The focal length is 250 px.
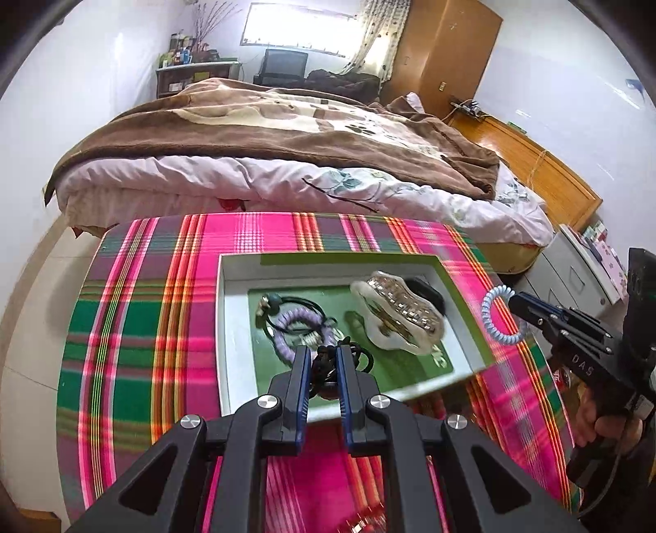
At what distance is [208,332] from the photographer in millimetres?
196

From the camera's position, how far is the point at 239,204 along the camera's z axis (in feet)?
1.740

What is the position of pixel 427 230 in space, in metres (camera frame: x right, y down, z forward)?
(0.167, -0.093, 0.384)

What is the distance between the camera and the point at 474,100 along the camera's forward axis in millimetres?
1371

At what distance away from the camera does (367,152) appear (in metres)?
0.728

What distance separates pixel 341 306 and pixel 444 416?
0.482 feet

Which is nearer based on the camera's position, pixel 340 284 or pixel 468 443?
pixel 468 443

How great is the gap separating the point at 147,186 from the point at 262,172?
0.881 feet

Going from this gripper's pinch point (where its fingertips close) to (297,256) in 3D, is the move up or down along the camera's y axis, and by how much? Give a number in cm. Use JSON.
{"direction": "up", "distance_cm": 6.3}

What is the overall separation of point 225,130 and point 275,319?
66.2 centimetres

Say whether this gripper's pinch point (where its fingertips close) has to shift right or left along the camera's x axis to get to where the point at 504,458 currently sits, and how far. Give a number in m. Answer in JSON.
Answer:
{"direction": "right", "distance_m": 0.049}

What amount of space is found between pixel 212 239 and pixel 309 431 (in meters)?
0.223

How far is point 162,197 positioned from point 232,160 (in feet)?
0.600

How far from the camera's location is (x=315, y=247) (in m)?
0.294

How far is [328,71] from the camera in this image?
1801 mm

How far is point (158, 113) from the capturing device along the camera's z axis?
48.7 centimetres

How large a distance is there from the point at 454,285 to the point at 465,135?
79.29 inches

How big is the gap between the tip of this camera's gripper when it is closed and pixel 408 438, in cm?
7.7

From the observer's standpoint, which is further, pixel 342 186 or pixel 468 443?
pixel 342 186

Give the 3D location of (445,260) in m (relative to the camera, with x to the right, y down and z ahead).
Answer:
(0.178, -0.039, 0.343)

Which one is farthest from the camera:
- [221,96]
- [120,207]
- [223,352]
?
[221,96]

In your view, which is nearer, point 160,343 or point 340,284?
point 160,343

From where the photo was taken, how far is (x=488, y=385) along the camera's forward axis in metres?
0.221

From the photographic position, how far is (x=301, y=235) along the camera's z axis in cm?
30.2

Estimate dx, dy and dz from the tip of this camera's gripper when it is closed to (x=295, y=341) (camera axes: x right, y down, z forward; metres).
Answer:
(-0.025, 0.011, 0.079)

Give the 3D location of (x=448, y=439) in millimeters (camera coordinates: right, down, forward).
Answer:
(35, 43, 56)

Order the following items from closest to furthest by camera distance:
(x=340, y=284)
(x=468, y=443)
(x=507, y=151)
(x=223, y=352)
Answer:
(x=468, y=443), (x=223, y=352), (x=340, y=284), (x=507, y=151)
